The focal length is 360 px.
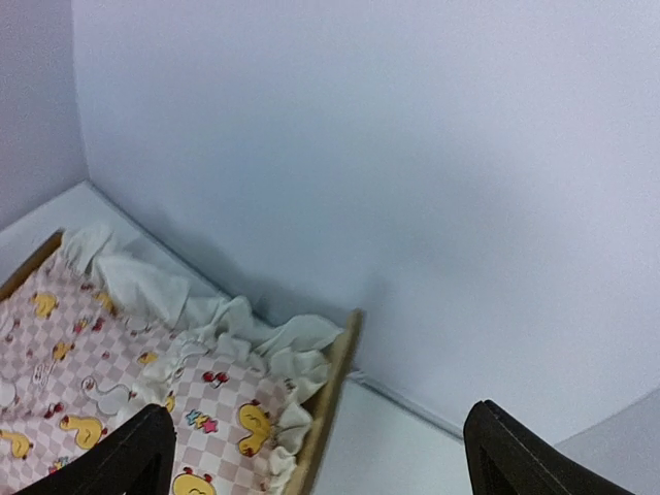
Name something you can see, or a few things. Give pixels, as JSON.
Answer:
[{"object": "headboard", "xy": [336, 387]}]

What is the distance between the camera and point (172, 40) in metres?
0.40

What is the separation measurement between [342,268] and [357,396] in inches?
9.62

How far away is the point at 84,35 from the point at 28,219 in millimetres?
431

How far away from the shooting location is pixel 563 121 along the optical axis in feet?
0.80

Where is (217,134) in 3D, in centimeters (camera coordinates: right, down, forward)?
(-14.4, -15.6, 45.4)

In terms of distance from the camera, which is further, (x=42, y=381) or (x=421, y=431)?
(x=421, y=431)

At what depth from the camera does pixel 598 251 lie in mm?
281

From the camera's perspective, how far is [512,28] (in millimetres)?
227

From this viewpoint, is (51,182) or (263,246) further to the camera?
(51,182)

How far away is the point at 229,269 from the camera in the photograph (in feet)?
1.98

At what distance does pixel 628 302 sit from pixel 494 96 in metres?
0.27

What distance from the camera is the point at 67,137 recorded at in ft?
2.16

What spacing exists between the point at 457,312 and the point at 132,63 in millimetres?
609

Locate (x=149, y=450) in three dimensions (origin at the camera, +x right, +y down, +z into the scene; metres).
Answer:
(-0.049, 0.057, 0.080)

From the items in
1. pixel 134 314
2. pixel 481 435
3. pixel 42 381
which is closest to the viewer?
pixel 481 435

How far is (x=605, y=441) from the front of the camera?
13.15 inches

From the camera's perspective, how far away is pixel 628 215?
0.813 feet
